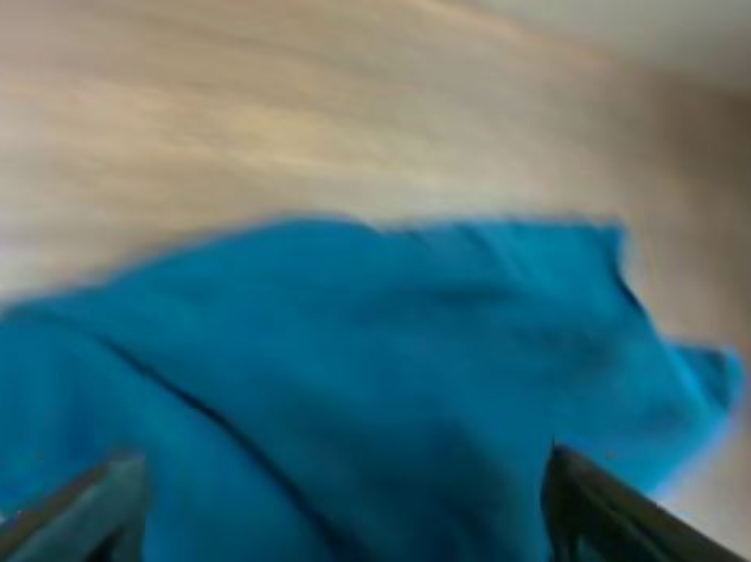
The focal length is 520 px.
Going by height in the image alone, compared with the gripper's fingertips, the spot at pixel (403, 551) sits lower.
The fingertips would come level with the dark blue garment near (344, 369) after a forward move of 7.4 inches.
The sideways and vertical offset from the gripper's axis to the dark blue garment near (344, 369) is 0.2 inches left and 4.3 inches down.
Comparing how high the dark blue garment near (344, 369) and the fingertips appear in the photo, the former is higher.
